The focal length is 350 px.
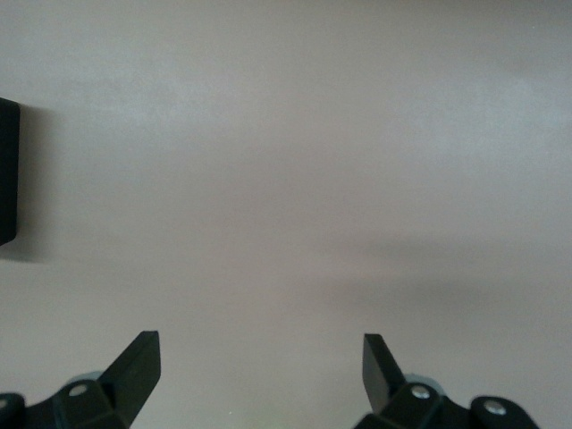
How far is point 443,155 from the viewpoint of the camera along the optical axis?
55.9cm

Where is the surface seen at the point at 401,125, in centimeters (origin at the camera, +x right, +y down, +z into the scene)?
(18.1, -14.4, 55.0)

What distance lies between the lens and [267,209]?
1.865ft

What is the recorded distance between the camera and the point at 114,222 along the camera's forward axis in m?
0.568

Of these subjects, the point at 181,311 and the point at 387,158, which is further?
the point at 181,311

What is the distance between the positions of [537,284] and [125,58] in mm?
779

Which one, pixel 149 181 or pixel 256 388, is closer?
pixel 149 181

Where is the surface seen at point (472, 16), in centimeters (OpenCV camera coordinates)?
(28.1, -30.5, 52.4)

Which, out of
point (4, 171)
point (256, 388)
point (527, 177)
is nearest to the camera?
point (4, 171)

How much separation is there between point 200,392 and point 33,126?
20.80 inches

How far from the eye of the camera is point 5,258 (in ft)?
1.883

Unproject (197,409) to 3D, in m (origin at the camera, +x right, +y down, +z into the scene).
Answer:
(-0.167, 0.356, 0.630)

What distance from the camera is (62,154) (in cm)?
54.7

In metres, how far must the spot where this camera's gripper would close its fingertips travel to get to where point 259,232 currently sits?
0.414

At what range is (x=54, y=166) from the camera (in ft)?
1.804

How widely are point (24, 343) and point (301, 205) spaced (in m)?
0.542

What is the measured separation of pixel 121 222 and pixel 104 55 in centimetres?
26.0

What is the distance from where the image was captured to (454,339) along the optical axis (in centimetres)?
61.5

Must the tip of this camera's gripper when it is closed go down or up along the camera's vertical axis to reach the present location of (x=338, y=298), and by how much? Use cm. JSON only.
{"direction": "down", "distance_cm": 8.2}

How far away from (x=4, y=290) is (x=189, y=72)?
0.483m

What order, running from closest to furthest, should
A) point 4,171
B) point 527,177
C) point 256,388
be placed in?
1. point 4,171
2. point 527,177
3. point 256,388

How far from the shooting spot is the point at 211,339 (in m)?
0.606

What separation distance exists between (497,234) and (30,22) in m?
0.809

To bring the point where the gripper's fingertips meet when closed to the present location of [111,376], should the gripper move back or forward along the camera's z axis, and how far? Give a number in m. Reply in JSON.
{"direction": "back", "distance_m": 0.050}

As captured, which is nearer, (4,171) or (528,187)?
(4,171)

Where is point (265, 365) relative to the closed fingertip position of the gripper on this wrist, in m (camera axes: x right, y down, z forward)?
(-0.029, 0.209, 0.453)

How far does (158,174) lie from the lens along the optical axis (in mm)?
556
